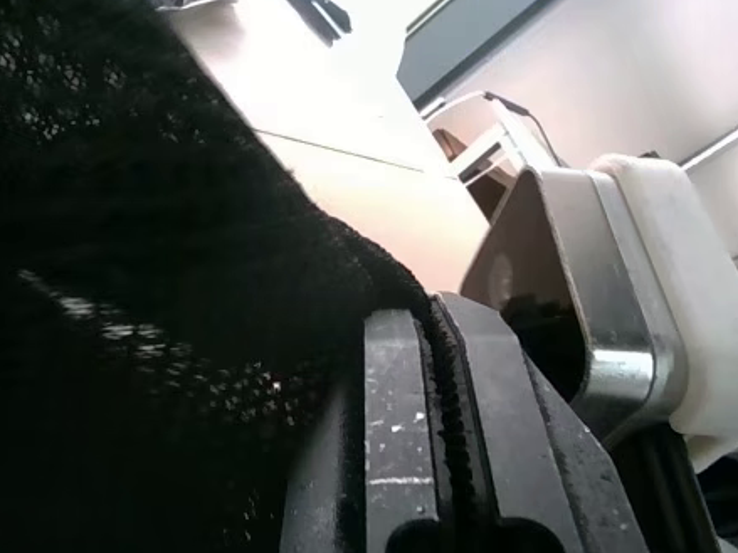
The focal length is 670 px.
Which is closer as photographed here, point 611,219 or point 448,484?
point 448,484

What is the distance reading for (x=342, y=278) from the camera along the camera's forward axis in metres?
0.086

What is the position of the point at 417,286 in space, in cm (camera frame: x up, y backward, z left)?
(-0.1, -8.9, -0.6)

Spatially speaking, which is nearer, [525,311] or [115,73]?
[115,73]

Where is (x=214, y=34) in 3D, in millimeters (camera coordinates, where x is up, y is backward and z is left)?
(151, -408, 97)

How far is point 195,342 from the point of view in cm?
8.6

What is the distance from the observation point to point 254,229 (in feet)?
0.270

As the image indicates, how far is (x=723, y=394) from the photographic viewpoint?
3.75 inches

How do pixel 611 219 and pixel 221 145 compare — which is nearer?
pixel 221 145

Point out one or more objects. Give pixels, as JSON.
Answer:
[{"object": "pouch", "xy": [41, 281]}]

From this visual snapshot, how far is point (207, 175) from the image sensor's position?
8.0 centimetres

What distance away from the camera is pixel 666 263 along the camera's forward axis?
10.6 cm

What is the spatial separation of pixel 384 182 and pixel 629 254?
1.359 feet

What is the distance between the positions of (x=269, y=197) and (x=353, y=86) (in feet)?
1.733

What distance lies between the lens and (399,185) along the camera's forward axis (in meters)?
0.536

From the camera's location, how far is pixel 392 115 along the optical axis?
2.099 feet
